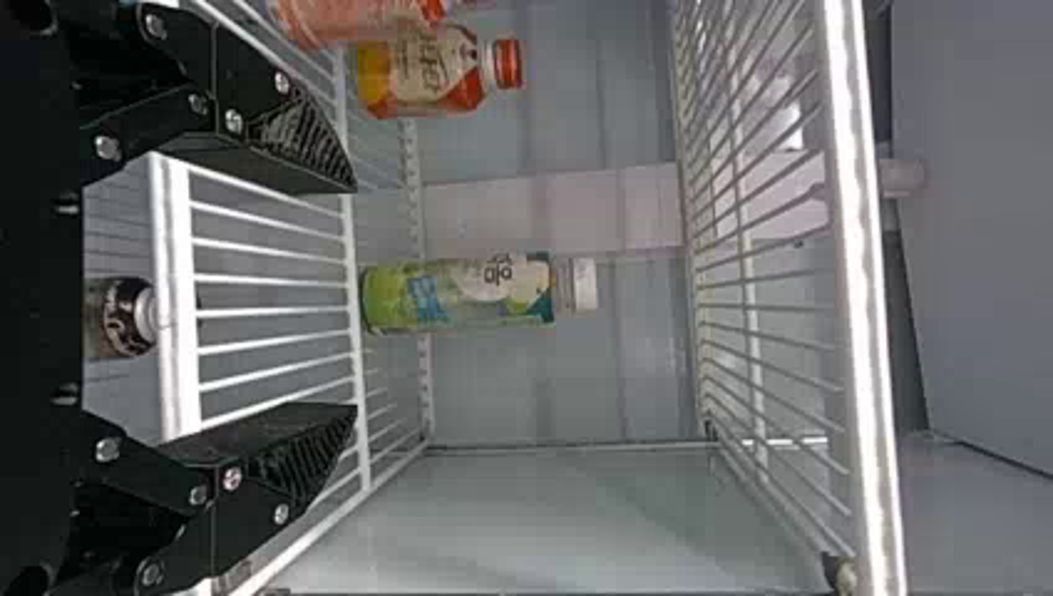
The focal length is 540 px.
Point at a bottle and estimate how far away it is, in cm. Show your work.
Pixel: (428, 75)
Opposite edges: (357, 75), (523, 66)
Size in pixels = √((523 - 357)² + (75 - 66)²) = 166 px
Actual size ≈ 13.0 cm
Distance = focal length × actual size / size in pixels = 540 × 13.0 / 166 = 42.3 cm
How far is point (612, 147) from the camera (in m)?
0.559
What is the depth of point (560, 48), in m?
0.563
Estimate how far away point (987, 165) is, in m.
0.396
